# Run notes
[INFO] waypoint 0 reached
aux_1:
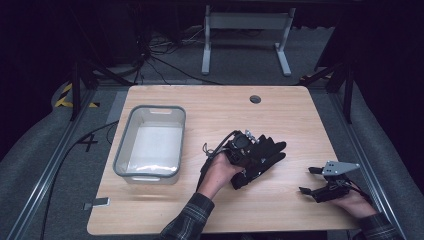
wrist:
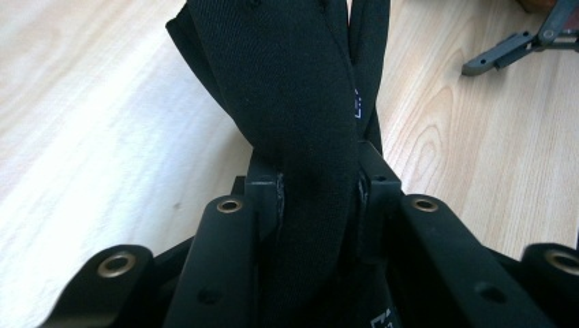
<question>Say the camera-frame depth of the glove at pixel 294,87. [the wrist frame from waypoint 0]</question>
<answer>0.08 meters.</answer>
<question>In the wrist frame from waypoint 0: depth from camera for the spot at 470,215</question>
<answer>0.19 meters.</answer>
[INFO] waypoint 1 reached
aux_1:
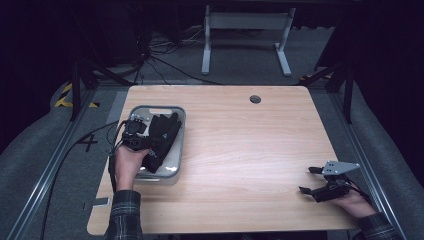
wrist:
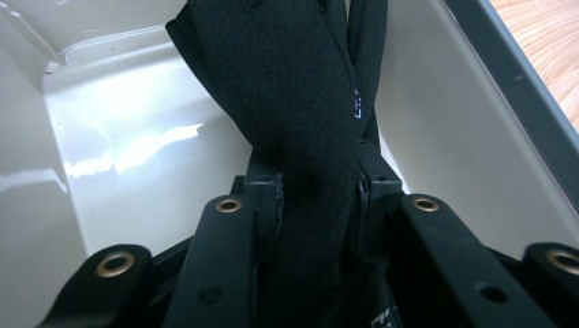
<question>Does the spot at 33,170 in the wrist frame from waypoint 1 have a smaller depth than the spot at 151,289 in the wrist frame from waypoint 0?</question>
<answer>No.</answer>
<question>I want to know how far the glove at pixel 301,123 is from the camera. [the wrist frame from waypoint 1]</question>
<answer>0.09 meters.</answer>
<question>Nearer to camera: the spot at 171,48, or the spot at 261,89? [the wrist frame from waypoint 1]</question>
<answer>The spot at 261,89.</answer>
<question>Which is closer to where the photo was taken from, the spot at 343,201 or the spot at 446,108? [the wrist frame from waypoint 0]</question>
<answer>The spot at 343,201.</answer>
